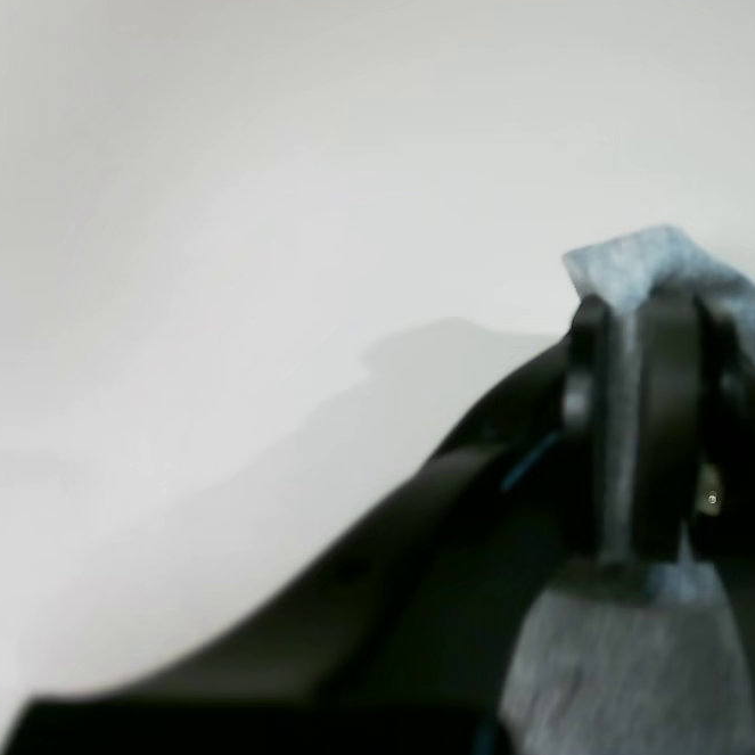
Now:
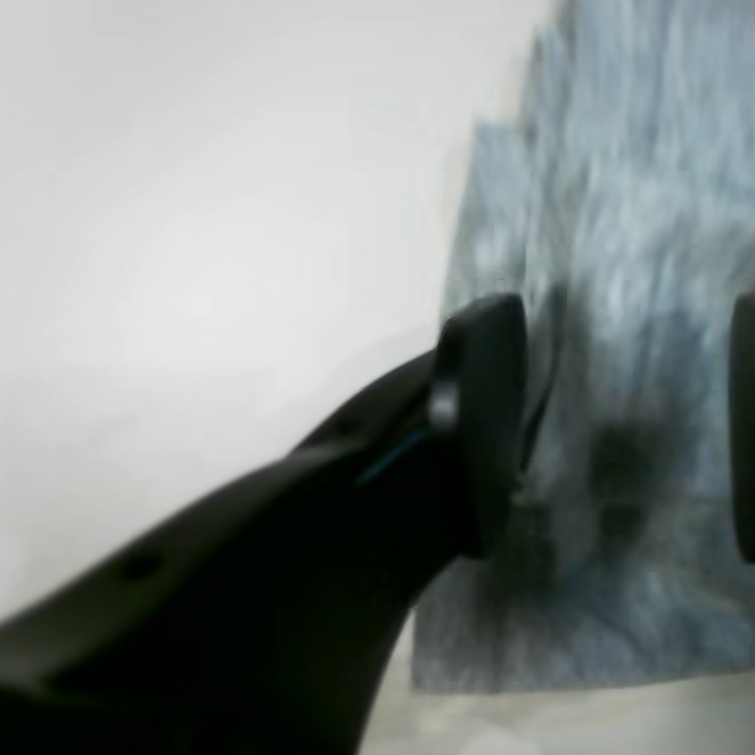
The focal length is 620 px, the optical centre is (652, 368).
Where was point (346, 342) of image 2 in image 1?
out of view
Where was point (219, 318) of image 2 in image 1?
out of view
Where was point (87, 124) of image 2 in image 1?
out of view
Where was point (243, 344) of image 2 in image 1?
out of view
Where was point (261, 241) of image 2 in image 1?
out of view
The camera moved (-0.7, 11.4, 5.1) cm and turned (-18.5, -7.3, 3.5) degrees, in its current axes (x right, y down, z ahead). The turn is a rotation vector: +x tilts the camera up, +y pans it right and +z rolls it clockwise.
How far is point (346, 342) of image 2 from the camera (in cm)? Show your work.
In image 1: out of view, so can't triangulate
Depth by eye ≈ 14.5 cm
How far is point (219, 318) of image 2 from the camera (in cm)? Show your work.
In image 1: out of view, so can't triangulate
Depth by eye ≈ 13.9 cm
